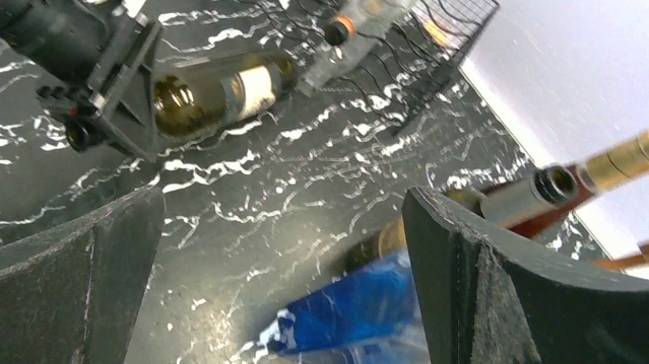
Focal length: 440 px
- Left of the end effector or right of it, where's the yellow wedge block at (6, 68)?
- This image doesn't seem to have a yellow wedge block in it.
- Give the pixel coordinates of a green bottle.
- (221, 93)
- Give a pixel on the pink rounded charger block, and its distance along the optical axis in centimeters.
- I can't find the pink rounded charger block in this picture.
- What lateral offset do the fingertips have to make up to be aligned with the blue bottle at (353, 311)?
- 4.3 centimeters to the right.
